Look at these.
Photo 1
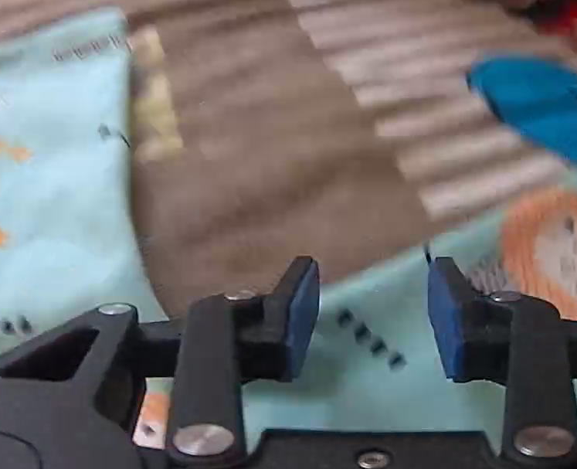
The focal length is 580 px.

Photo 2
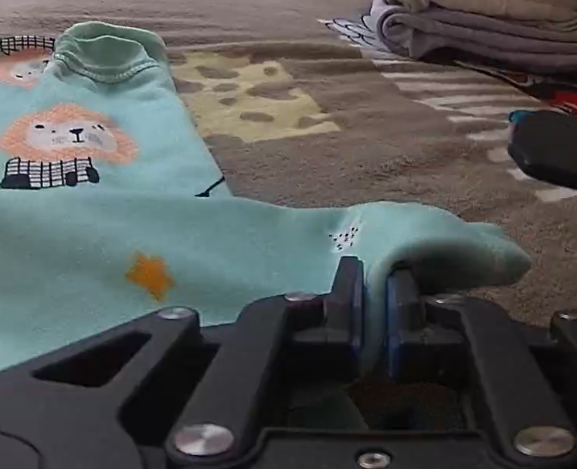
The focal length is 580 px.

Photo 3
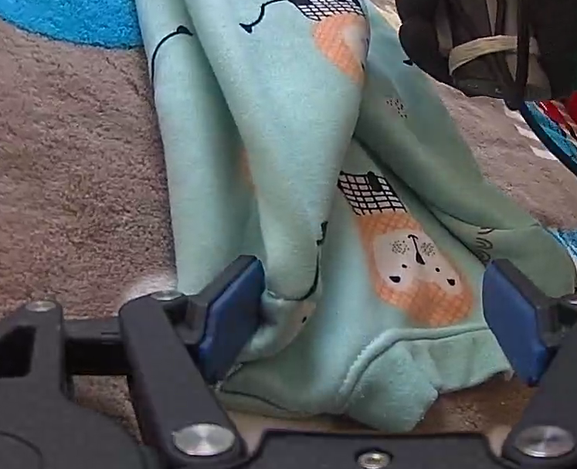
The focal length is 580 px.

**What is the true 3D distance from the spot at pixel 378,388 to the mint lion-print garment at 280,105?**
~0.095 m

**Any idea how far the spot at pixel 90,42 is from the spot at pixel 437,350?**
~0.162 m

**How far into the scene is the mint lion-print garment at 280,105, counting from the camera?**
~0.187 m

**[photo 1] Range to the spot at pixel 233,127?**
~0.244 m

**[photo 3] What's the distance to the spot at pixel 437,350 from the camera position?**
~0.191 m

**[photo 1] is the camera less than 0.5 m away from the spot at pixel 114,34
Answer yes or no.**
yes

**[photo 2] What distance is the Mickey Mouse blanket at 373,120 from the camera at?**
~0.353 m

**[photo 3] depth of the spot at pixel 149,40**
~0.201 m

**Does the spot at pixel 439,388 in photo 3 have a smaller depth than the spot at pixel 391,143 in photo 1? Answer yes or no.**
yes

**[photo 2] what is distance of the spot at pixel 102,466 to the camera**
~0.060 m

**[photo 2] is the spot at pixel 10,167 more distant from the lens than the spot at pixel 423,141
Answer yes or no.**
no

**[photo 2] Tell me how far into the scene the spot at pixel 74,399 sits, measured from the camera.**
~0.071 m

